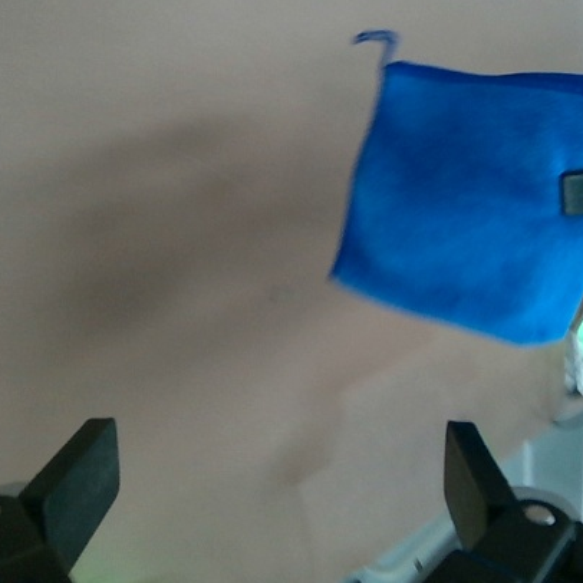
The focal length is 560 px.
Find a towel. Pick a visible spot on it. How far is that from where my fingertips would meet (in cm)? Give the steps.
Where the fingertips would meet: pixel (281, 454), depth ≈ 16.4 cm
Towel: pixel (460, 237), depth ≈ 31.7 cm
Forward = object depth - fingertip depth = 31.7 - 16.4 = 15.3 cm
Right of the fingertips ≈ 9.2 cm
Down from the fingertips ≈ -6.6 cm
Total distance = √(forward² + right² + down²) = √(15.3² + 9.2² + (-6.6)²) = 19.0 cm
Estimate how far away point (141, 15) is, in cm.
49.8
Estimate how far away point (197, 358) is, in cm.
61.6
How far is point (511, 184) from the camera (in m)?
0.307
